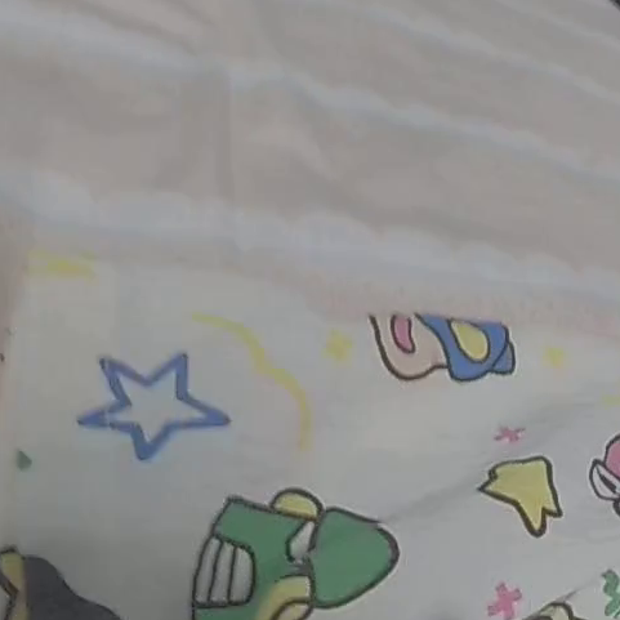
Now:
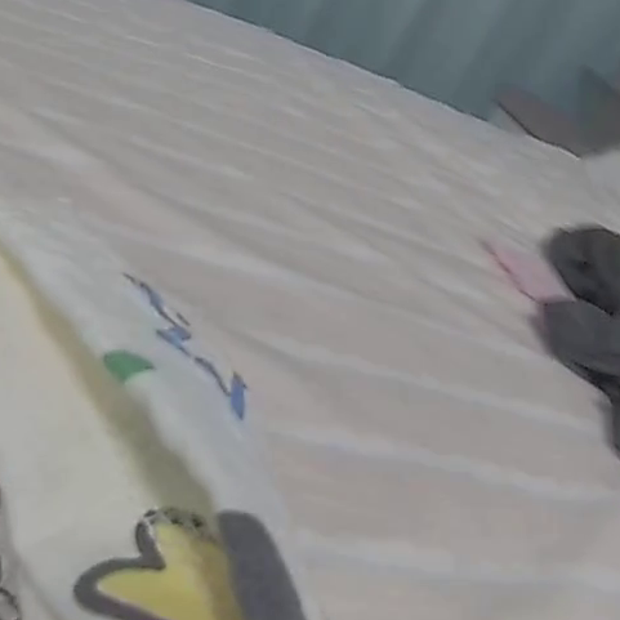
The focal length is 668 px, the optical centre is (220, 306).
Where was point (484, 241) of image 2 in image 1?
out of view
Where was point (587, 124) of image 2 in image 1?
out of view
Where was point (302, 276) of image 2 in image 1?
out of view
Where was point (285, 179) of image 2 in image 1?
out of view
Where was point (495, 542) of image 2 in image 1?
[618, 151]
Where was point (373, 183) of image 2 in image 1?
out of view
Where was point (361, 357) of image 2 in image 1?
out of view
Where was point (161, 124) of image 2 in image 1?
out of view
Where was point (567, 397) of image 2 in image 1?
out of view
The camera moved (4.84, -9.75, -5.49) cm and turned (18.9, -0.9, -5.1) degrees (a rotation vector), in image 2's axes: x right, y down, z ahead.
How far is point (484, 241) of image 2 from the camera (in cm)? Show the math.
Same point in image 1: out of view, so can't triangulate
Depth ≈ 73.0 cm
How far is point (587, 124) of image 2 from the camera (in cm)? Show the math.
Same point in image 1: out of view, so can't triangulate
Depth ≈ 157.8 cm
